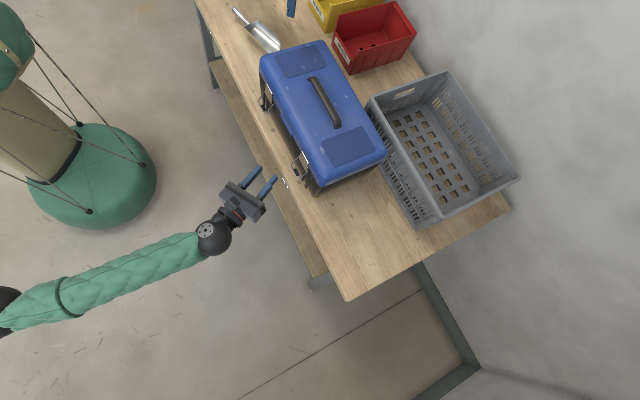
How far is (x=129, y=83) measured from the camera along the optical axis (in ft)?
6.325

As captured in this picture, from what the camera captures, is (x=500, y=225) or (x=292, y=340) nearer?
(x=500, y=225)

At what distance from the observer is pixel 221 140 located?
192.5cm

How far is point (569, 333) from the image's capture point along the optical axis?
108.1cm

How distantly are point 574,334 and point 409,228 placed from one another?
2.221 ft

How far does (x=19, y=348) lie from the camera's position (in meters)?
1.448

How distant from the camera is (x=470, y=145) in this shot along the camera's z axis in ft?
3.366

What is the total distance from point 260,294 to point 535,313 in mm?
1230

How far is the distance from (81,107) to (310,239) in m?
1.521

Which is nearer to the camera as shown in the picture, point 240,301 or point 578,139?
point 578,139

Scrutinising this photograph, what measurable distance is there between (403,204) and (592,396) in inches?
37.56

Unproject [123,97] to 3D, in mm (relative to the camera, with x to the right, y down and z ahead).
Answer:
(-1162, -606, 1895)

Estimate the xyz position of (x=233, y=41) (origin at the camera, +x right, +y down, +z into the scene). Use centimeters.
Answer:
(-29.1, -53.4, 107.9)

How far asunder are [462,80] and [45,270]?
6.608 feet

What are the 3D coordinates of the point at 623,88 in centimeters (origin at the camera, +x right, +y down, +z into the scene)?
(66.2, -24.3, 69.9)

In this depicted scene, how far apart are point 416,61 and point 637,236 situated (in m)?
0.854

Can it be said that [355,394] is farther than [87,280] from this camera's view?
Yes

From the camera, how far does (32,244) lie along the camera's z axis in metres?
1.581

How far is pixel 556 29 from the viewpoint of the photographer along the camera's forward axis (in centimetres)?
76.7

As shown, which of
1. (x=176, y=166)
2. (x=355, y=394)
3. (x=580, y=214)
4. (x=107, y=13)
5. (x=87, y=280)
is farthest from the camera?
(x=107, y=13)

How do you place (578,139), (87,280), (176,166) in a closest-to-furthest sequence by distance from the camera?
1. (87,280)
2. (578,139)
3. (176,166)

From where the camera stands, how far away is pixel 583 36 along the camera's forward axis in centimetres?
72.5

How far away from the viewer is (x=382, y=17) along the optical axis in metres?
1.146
